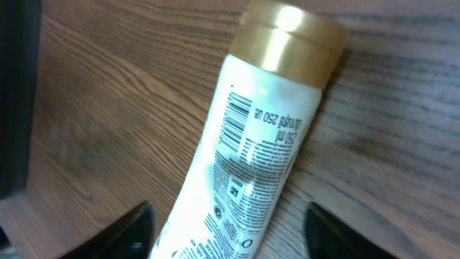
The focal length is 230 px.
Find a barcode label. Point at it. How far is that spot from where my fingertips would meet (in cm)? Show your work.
Where the fingertips would meet: pixel (227, 214), depth ≈ 9.5 cm
Barcode label: pixel (238, 103), depth ≈ 10.0 cm
Forward = object depth − fingertip depth = 10.0 − 9.5 = 0.5 cm
Right of the fingertips ≈ 0.5 cm
Down from the fingertips ≈ -4.5 cm
Total distance = √(forward² + right² + down²) = √(0.5² + 0.5² + (-4.5)²) = 4.6 cm
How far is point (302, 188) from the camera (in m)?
0.138
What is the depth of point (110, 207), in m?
0.247
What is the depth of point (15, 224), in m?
0.414
